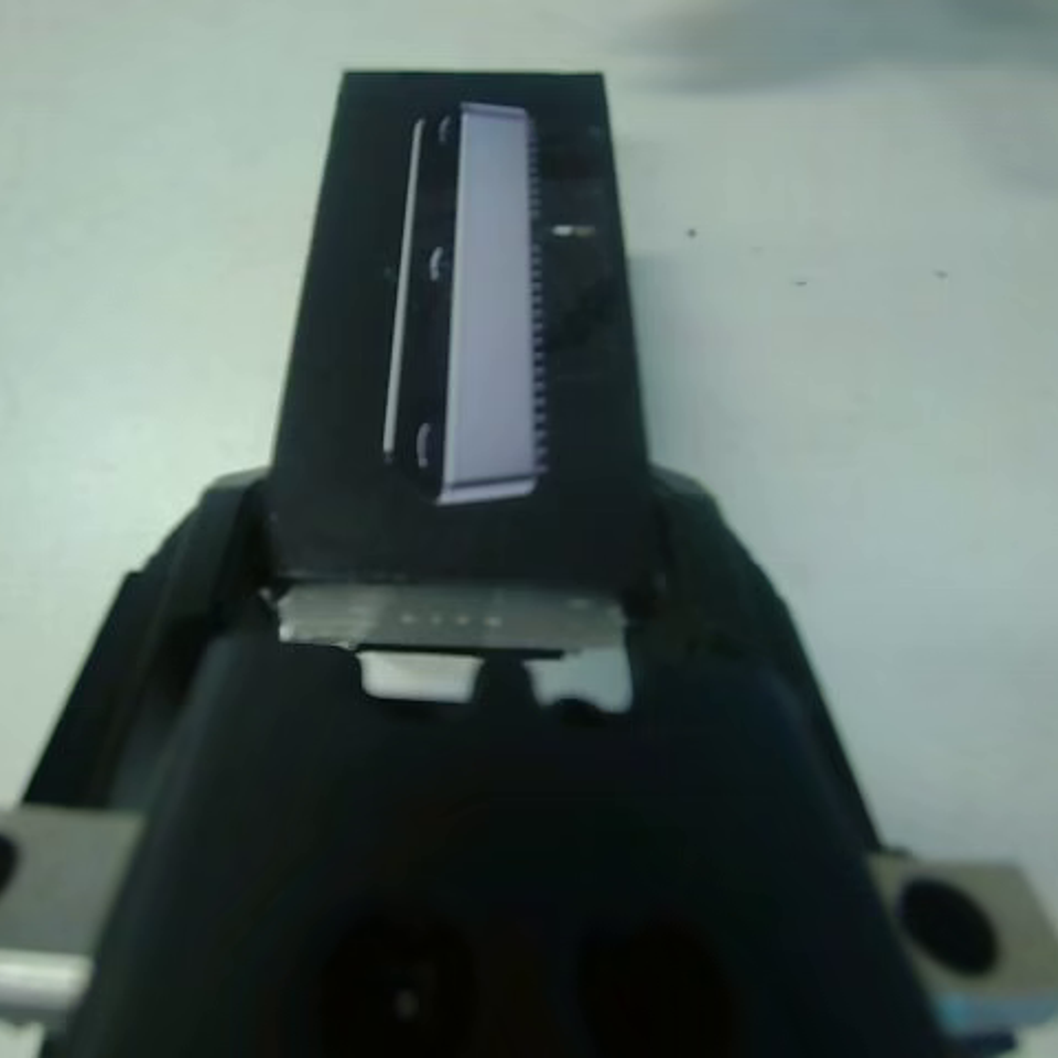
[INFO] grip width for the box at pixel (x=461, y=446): 2.1 inches
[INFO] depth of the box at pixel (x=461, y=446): 3.8 inches
